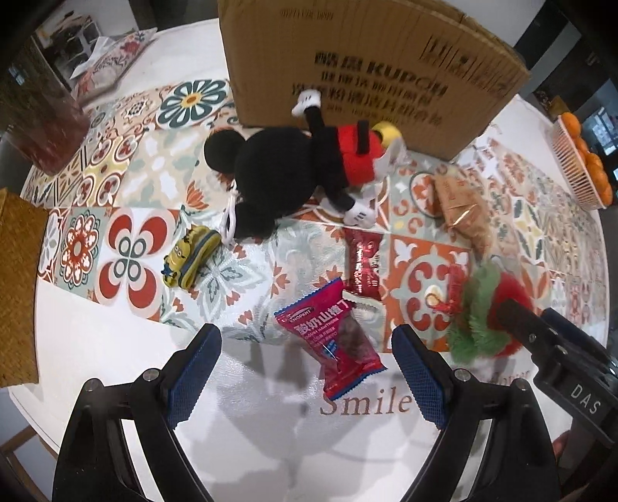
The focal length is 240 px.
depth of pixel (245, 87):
151 mm
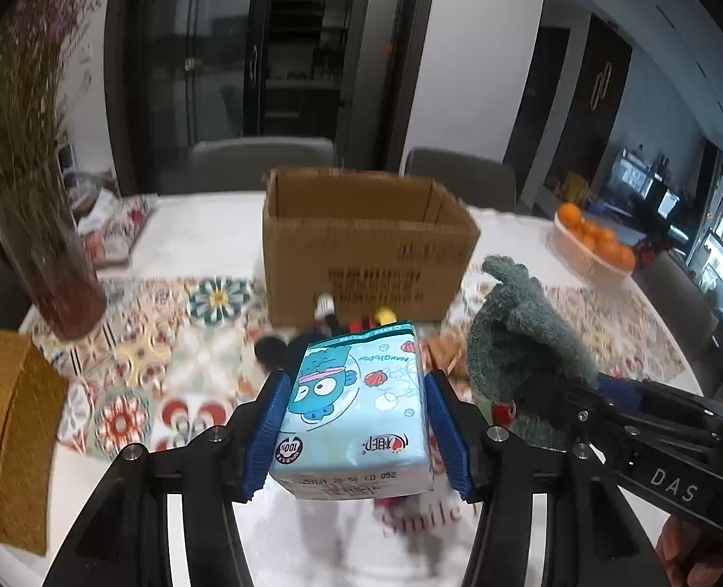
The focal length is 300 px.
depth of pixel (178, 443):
241 mm
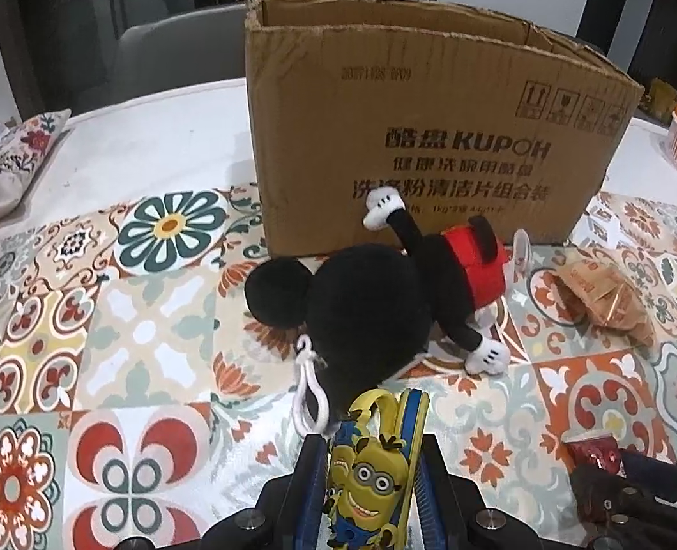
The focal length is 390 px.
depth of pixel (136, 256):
269 mm
